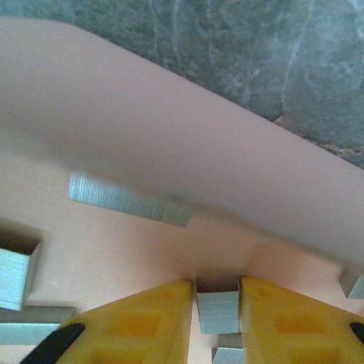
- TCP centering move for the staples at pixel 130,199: 0.019 metres left; 0.040 metres up
